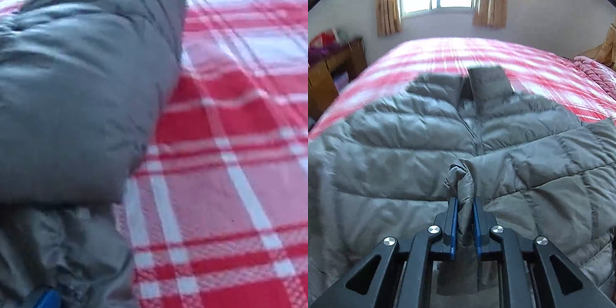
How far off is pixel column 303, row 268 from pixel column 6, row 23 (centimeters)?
~18.1cm

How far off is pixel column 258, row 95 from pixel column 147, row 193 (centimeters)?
~10.9cm

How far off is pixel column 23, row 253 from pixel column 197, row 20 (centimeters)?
~30.4cm

